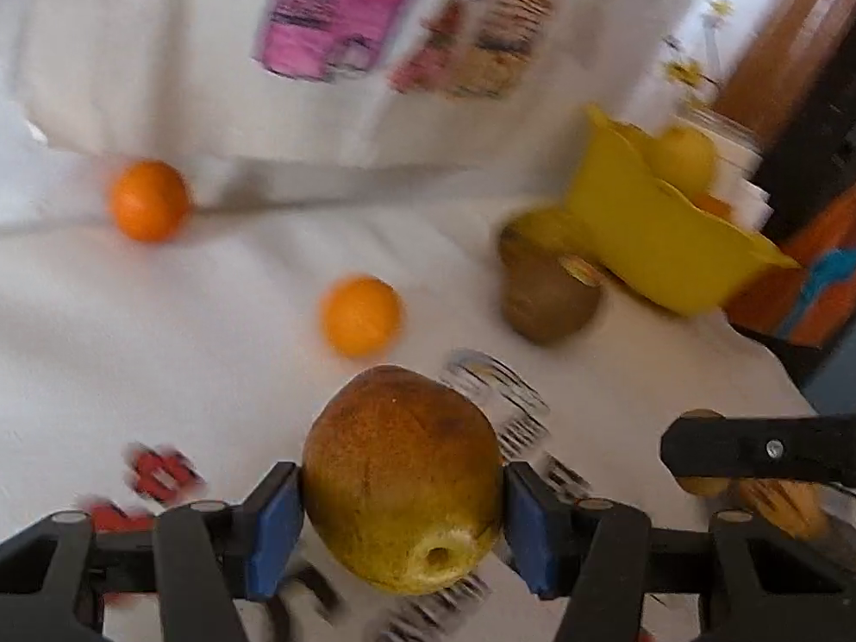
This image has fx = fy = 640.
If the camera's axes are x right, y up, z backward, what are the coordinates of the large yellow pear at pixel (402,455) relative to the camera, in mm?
(0, -28, -132)

